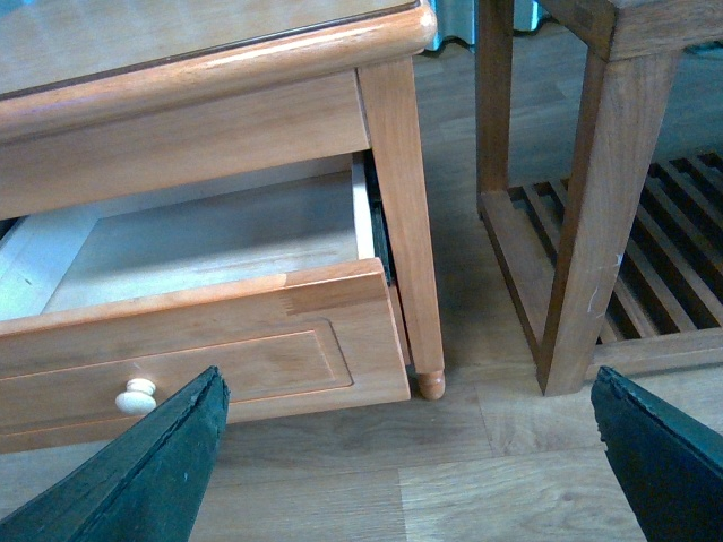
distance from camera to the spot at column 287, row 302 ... 0.265 metres
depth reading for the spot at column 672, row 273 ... 0.632 metres
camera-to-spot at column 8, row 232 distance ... 0.437 metres
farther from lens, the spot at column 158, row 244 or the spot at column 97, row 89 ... The spot at column 158, row 244
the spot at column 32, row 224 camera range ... 0.458 metres
